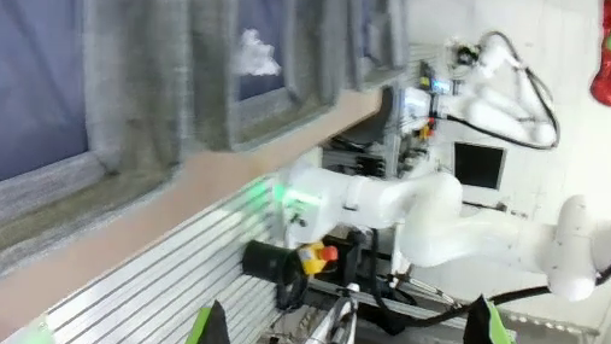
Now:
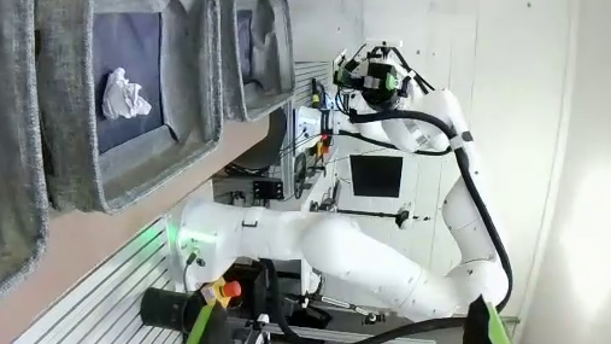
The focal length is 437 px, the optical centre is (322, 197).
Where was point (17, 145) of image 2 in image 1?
[162, 83]
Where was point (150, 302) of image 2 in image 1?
[251, 253]
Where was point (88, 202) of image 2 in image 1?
[218, 142]
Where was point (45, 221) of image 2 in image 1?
[182, 150]
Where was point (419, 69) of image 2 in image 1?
[529, 62]
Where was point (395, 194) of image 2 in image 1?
[495, 187]
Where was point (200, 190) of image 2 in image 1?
[309, 155]
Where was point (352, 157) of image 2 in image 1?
[456, 144]
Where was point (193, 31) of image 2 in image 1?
[316, 3]
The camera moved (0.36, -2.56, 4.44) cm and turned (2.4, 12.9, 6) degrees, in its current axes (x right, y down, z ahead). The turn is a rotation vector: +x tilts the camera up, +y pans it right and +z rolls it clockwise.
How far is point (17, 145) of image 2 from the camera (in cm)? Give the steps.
In image 1: (162, 83)
Lens distortion: too large to triangulate
Depth by eye ≈ 24.9 cm
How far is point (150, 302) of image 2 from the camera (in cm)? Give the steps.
In image 1: (251, 253)
Lens distortion: too large to triangulate
Depth by eye ≈ 81.5 cm
